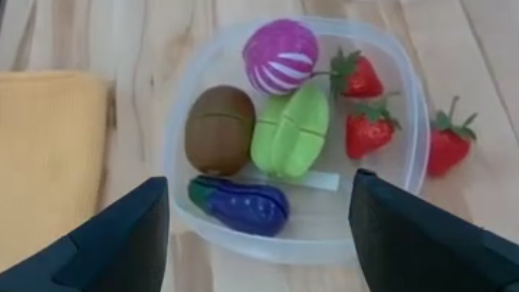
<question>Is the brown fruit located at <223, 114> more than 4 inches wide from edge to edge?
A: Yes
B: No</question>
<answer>B</answer>
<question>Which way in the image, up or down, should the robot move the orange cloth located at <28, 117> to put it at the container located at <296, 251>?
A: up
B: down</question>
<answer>B</answer>
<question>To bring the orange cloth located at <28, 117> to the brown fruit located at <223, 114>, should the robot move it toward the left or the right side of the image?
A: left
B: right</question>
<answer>B</answer>
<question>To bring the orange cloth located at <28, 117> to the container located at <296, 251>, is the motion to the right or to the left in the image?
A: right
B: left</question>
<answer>A</answer>
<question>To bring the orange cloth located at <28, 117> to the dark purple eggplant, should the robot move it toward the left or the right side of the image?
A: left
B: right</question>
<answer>B</answer>
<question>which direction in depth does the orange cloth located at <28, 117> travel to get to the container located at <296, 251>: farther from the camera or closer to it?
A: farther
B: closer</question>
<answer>B</answer>
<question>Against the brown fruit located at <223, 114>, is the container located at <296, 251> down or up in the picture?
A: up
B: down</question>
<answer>B</answer>
